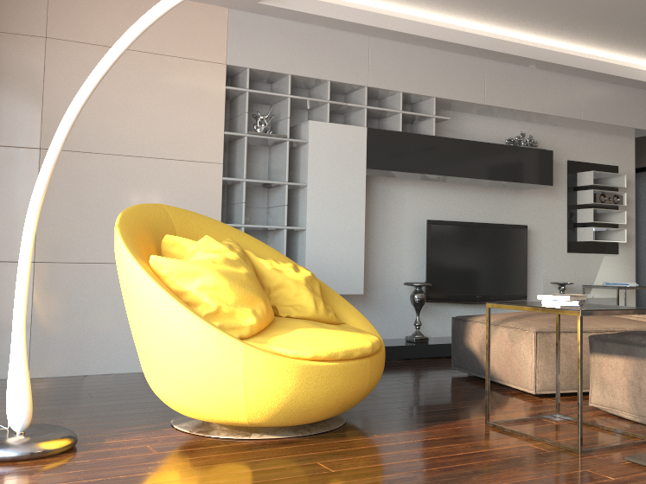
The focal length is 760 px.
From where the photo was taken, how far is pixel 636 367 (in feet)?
11.4

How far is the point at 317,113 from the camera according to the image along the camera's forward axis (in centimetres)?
583

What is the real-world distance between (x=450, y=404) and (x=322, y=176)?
7.35 ft

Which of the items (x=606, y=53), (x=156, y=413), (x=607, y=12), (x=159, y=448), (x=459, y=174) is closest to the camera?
(x=159, y=448)

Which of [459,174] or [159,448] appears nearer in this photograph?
[159,448]

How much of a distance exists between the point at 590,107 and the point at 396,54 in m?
2.14

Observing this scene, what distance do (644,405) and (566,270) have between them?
3.94 metres

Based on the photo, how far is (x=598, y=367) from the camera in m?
3.73

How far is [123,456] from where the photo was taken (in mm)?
2916

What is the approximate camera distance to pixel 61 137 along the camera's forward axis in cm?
298

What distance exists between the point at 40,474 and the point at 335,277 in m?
3.22

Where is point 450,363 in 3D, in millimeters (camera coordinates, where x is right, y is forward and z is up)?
(954, 5650, -904)

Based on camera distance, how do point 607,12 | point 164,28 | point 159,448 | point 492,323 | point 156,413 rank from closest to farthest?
1. point 159,448
2. point 156,413
3. point 492,323
4. point 164,28
5. point 607,12

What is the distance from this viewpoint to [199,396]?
297cm

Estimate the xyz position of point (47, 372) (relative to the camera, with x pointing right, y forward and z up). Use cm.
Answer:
(-166, 482, -79)

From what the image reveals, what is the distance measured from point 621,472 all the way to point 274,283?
1.82 meters

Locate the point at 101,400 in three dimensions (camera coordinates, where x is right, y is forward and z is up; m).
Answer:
(-1.13, 4.06, -0.81)

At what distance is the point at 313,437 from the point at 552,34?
4.39 meters

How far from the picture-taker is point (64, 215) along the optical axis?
16.0 ft

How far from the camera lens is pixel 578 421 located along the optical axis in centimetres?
295

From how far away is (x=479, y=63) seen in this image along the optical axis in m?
6.31

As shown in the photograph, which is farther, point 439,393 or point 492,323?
point 492,323

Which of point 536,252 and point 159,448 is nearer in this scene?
point 159,448
